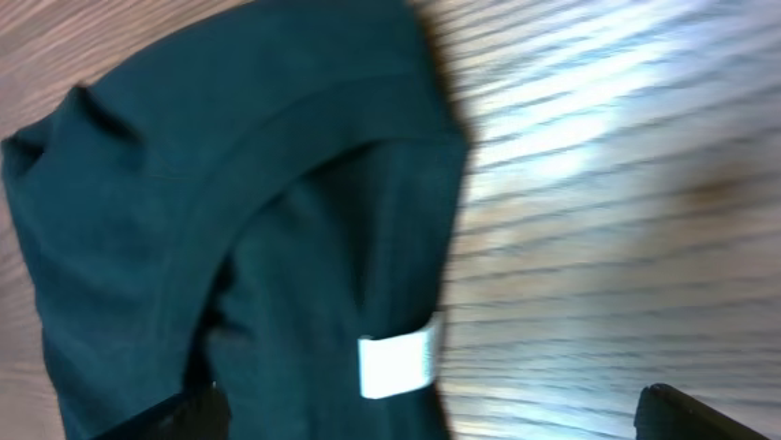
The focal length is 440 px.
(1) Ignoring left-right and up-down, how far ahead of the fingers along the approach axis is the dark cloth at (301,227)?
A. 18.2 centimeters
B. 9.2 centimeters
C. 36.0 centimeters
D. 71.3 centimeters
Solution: B
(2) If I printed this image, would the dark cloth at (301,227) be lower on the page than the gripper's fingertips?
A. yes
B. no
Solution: B
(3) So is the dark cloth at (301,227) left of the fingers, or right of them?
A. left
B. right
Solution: A
